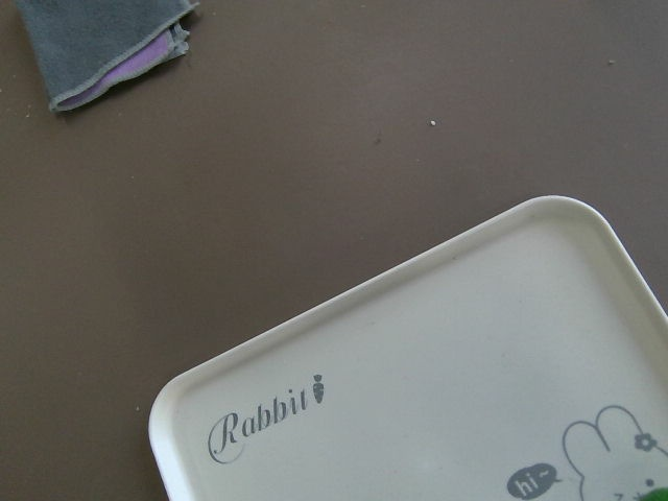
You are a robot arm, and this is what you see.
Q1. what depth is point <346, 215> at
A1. 32.1 cm

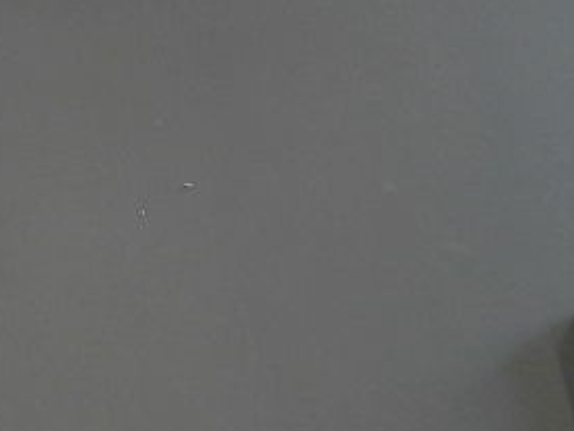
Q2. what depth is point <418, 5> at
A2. 42.5 cm

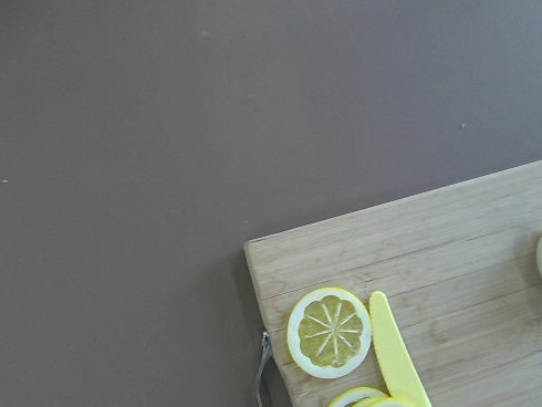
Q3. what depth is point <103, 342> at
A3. 33.4 cm

